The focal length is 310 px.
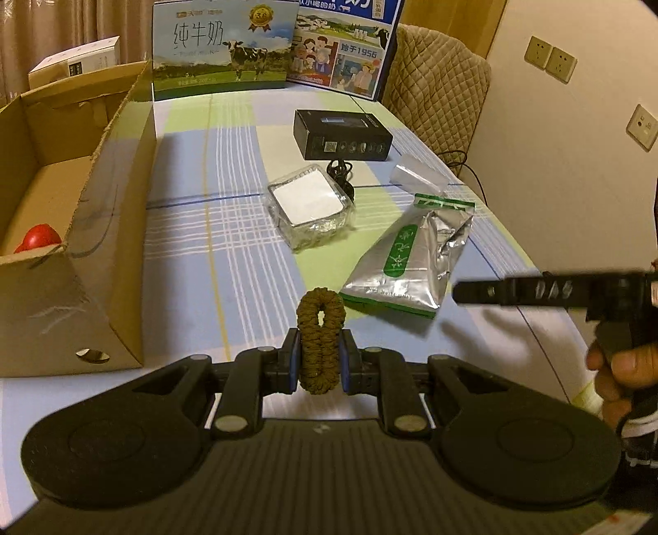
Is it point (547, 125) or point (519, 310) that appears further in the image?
point (547, 125)

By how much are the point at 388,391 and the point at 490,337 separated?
0.24 metres

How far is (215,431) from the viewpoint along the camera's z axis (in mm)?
57

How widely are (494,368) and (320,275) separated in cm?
18.6

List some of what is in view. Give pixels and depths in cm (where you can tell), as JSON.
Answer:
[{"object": "black cable", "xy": [341, 173]}, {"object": "quilted chair", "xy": [435, 86], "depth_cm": 71.5}, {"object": "clear-wrapped white packet", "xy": [309, 202]}, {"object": "black box", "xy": [341, 134], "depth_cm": 38.0}, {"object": "open cardboard box", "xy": [115, 214], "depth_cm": 17.1}]

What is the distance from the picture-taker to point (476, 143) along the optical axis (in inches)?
35.22

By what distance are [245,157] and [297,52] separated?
1.175 ft

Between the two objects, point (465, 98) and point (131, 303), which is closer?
point (131, 303)

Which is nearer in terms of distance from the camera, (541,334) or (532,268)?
(541,334)

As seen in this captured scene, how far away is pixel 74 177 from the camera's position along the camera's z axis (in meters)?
0.30

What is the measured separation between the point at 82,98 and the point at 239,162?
0.811 ft

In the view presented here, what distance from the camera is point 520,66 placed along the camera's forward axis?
2.088 ft

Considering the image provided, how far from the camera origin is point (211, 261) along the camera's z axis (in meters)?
0.27

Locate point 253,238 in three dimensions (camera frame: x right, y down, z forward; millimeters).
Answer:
(-66, -23, 292)

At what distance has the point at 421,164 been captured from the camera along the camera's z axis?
41.1cm

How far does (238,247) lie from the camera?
0.921ft

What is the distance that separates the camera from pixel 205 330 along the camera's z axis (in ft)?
0.72

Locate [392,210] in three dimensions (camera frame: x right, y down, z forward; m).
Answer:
(0.085, -0.061, 0.359)
